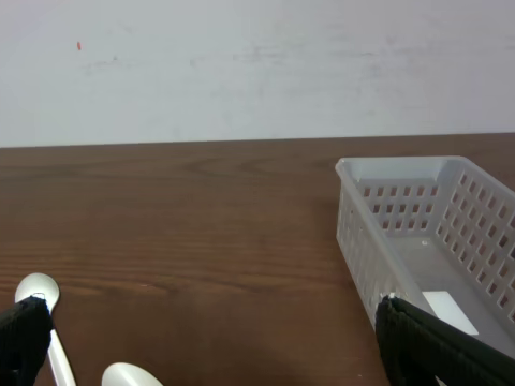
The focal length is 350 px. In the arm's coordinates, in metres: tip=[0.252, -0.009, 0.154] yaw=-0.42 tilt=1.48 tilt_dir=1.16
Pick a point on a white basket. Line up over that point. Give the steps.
White basket: pixel (432, 247)
Where the gripper would land: below the image
Gap right in the image ≈ 0.226 m
Gap up in the image ≈ 0.215 m
Image right, in the arm's axes = (cos(yaw), sin(yaw)) = (cos(-0.42), sin(-0.42)) = (0.913, -0.408)
Image up, in the arm's axes = (-sin(yaw), cos(yaw)) = (0.408, 0.913)
Move = gap right * image right + gap up * image up = 0.226 * (0.913, -0.408) + 0.215 * (0.408, 0.913) = (0.294, 0.104) m
New position = tip + move = (0.252, -0.009) + (0.294, 0.104) = (0.546, 0.095) m
Distance to move = sqrt(0.294^2 + 0.104^2) = 0.312 m
Already lined up (within 0.02 m)? 0.312 >= 0.02, so no
